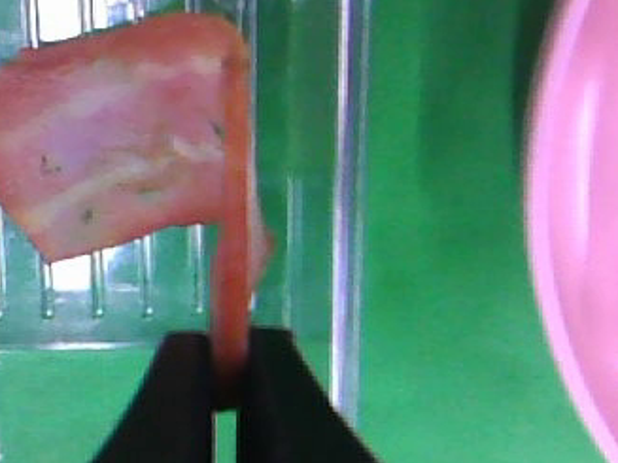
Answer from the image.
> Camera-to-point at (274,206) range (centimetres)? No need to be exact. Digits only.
20
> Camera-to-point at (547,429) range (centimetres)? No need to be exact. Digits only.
23
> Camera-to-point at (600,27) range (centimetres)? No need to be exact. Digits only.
18
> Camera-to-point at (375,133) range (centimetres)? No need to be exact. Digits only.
20
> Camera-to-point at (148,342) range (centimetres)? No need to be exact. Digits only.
21
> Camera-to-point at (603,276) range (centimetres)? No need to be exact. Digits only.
21
